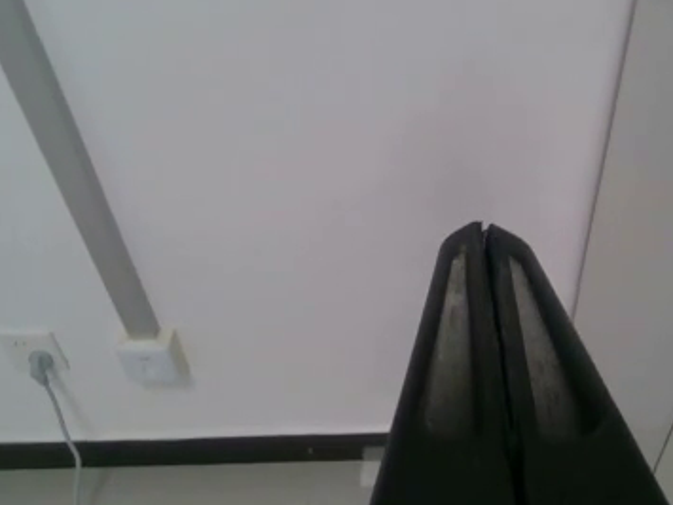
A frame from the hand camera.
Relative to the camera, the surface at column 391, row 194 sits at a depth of sixty-one centimetres.
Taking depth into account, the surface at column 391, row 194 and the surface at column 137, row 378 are thirty-nine centimetres apart.
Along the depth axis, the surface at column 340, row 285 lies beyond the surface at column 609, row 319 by thirteen centimetres.
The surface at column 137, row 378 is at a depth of seventy-seven centimetres.
